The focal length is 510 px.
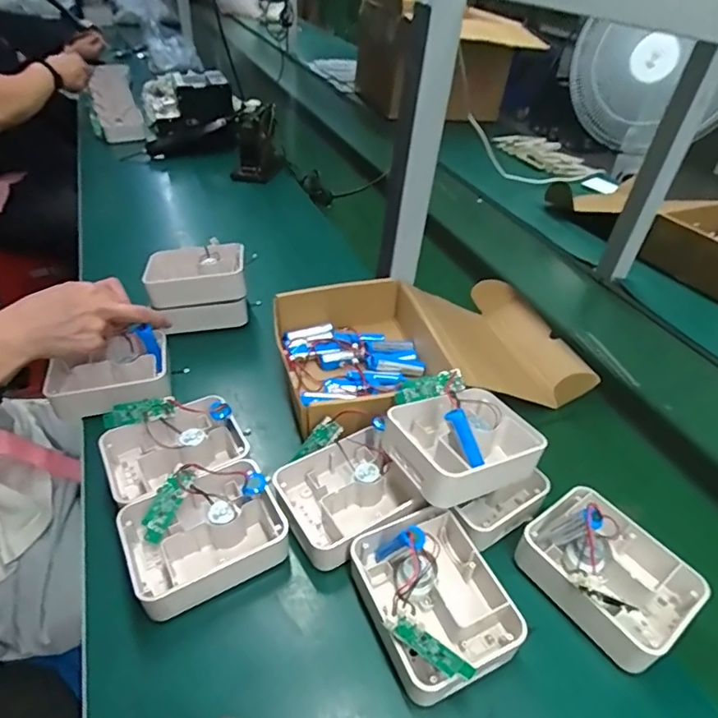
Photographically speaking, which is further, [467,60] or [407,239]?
[467,60]

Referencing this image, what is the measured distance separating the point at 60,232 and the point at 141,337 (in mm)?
803

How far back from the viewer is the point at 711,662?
0.422 metres

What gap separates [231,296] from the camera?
675 millimetres

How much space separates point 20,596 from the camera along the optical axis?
0.599 metres

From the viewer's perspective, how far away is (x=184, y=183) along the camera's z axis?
1.148m

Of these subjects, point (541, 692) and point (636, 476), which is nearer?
point (541, 692)

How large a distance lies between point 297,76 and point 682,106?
1.639 meters

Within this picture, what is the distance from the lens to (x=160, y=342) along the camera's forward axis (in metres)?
0.620

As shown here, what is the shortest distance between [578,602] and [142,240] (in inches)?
42.09

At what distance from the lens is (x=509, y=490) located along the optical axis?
0.517 meters

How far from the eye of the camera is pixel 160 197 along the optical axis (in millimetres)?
1142

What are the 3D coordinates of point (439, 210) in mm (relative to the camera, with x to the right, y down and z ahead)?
(194, -358, 1237)

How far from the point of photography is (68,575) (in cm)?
62.7

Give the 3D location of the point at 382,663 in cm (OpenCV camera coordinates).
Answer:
(1.8, 24.0, 40.4)

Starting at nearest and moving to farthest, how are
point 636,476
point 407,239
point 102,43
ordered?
point 636,476 < point 407,239 < point 102,43

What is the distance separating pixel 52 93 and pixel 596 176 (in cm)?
130.1

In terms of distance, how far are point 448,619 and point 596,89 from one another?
1396 mm

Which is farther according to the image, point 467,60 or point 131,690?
point 467,60

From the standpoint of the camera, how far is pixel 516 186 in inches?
44.03

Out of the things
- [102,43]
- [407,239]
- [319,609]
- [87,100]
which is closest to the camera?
[319,609]

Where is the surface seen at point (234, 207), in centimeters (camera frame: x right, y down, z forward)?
(-27.1, -33.0, 111.5)

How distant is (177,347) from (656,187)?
75.9 cm
